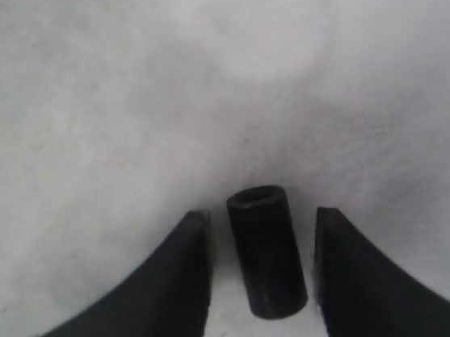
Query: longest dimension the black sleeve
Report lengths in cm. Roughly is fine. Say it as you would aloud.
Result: four centimetres
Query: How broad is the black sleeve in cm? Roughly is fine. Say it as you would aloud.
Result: two centimetres
